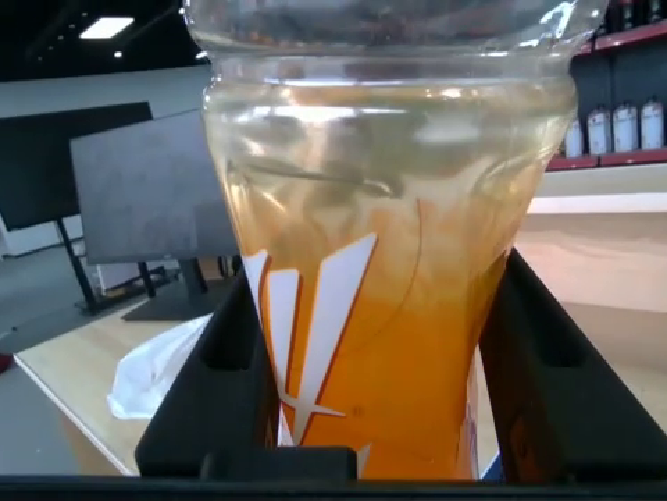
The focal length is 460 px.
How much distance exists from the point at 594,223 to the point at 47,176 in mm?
3950

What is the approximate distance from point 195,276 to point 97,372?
0.922ft

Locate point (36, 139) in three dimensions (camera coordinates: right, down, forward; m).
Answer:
(-2.241, -0.836, 3.466)

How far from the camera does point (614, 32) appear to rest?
5.571ft

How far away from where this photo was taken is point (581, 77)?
1915mm

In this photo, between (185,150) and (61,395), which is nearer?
(61,395)

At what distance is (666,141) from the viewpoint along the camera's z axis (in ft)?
5.66

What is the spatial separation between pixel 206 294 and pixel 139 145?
31.3 centimetres

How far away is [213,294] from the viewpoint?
3.001 feet

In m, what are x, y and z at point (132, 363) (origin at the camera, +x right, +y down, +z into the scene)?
(-0.240, 0.136, 0.548)

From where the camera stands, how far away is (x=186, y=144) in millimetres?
798

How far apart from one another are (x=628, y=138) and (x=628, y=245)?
155.3 centimetres

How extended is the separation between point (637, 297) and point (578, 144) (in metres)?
1.59

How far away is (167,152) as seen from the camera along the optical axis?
82.6 cm

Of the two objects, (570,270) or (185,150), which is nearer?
(570,270)

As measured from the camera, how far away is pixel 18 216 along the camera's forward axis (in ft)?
11.23

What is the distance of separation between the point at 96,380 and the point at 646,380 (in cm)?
69.0

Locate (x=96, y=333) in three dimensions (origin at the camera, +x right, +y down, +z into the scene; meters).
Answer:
(-0.442, 0.155, 0.856)

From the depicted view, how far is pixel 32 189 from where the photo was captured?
3.47m

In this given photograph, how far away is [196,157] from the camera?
78.4 centimetres
